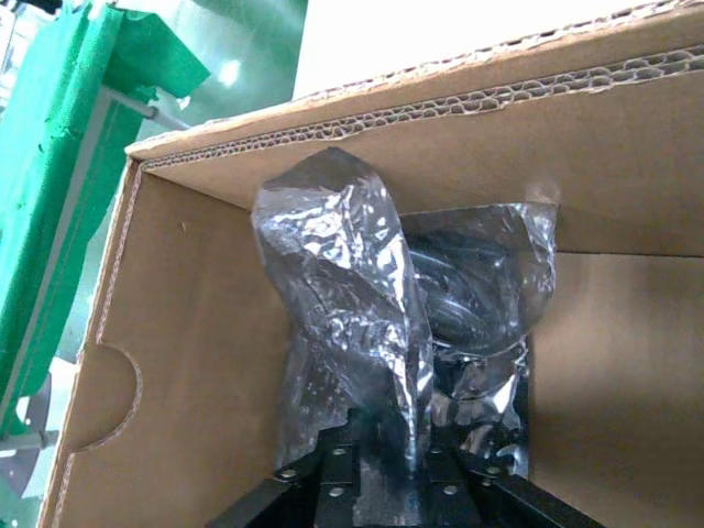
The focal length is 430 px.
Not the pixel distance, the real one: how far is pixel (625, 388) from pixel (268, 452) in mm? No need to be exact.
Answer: Estimated: 206 millimetres.
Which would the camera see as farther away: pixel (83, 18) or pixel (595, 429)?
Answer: I think pixel (83, 18).
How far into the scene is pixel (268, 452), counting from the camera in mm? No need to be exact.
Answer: It's roughly 276 millimetres from the lens.
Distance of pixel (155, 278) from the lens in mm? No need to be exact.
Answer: Approximately 212 millimetres.
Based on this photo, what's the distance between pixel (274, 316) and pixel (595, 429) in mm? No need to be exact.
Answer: roughly 183 millimetres
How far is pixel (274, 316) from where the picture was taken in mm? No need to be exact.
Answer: It's 274 millimetres away.
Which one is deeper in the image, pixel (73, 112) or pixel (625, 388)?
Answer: Pixel (73, 112) sits farther back.
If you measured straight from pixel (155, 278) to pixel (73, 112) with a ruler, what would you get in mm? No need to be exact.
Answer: Straight line: 809 millimetres.
